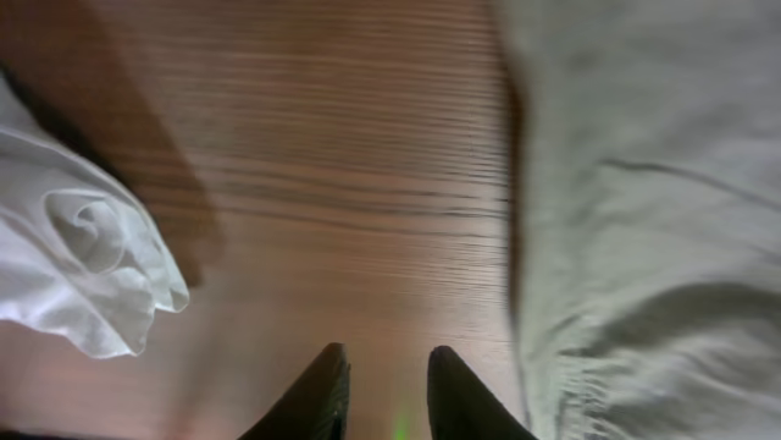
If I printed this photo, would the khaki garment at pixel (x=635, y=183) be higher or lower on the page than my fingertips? higher
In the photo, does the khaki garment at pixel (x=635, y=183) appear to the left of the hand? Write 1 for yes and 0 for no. 0
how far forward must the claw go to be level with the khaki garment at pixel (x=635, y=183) 52 mm
